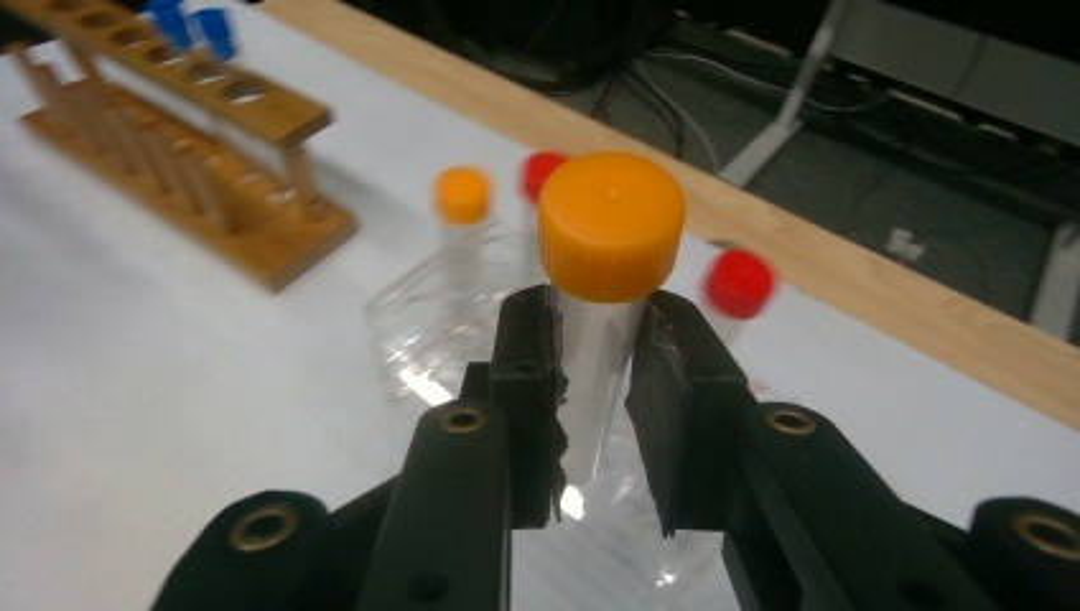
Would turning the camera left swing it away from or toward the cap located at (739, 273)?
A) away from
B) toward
A
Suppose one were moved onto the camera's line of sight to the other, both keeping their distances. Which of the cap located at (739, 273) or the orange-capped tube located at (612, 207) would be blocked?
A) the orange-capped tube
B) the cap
B
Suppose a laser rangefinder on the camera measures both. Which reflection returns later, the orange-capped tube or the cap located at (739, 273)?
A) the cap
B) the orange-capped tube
A
